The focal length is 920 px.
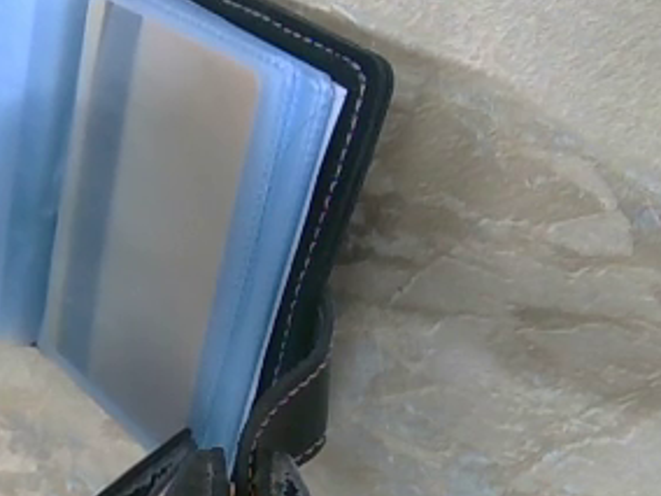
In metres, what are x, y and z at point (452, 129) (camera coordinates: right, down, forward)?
(0.023, -0.022, 0.182)

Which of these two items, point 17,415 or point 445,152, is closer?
point 445,152

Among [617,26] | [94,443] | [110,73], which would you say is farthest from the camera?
[94,443]

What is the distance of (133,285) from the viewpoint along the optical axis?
196 mm

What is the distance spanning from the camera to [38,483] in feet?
0.834

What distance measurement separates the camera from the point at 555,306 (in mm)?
182

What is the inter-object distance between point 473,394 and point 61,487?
12.6 cm

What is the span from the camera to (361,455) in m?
0.208

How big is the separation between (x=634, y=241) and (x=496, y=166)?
29 millimetres

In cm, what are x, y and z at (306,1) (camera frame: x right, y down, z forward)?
(-0.5, -4.8, 18.7)

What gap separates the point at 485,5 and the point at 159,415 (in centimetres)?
10.5

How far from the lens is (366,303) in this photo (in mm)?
198

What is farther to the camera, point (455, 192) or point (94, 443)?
point (94, 443)

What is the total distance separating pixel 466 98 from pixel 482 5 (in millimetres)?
17

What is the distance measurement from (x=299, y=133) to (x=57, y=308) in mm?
88

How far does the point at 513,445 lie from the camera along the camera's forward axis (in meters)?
0.193

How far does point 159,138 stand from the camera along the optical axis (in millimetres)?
185

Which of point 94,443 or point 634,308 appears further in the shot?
point 94,443

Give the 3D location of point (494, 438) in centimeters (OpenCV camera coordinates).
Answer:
(3.5, 4.1, 19.4)

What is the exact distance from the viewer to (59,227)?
210 millimetres

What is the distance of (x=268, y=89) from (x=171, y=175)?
3.1 cm

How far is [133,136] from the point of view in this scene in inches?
7.45

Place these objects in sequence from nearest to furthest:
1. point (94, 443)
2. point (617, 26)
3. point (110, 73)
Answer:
point (617, 26)
point (110, 73)
point (94, 443)
